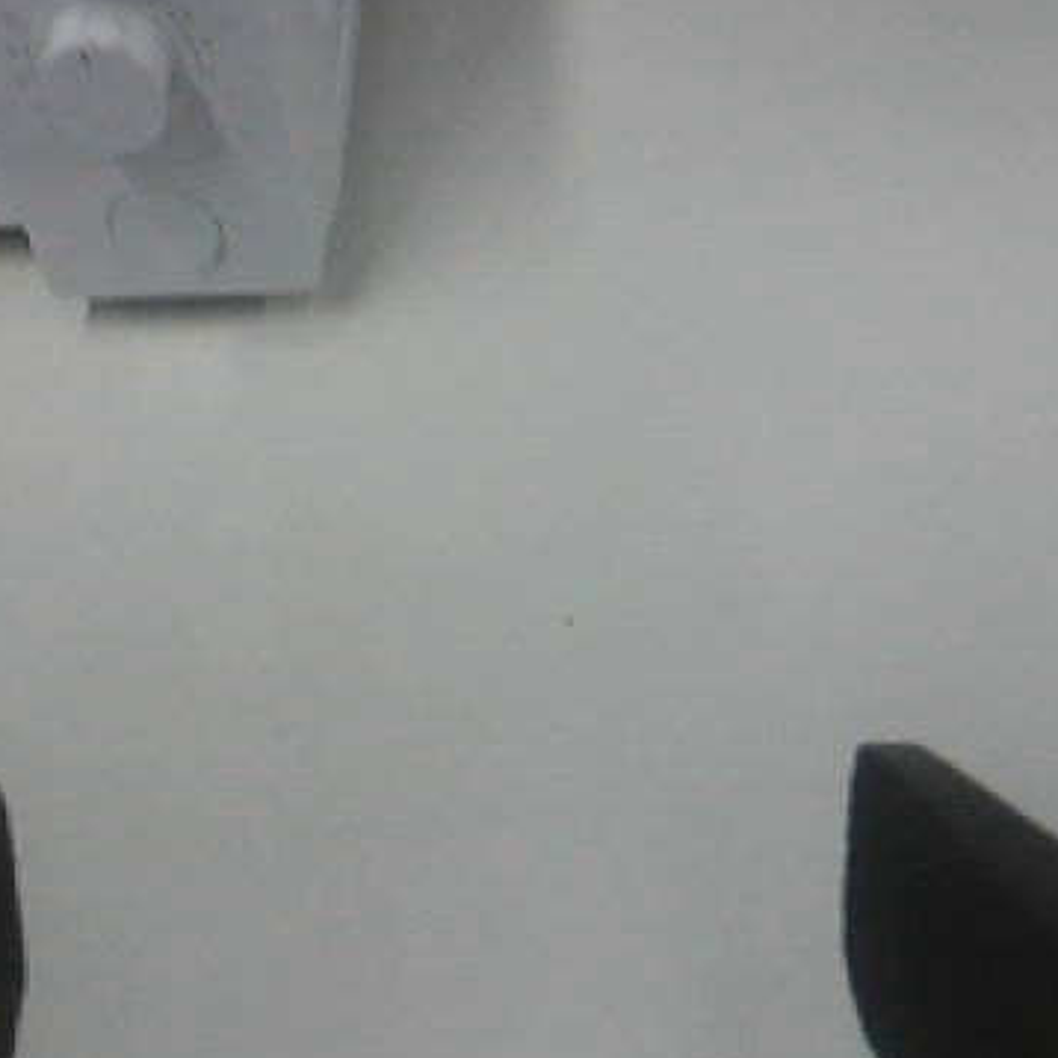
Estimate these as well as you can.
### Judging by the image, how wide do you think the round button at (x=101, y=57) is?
Just about 3.5 cm.

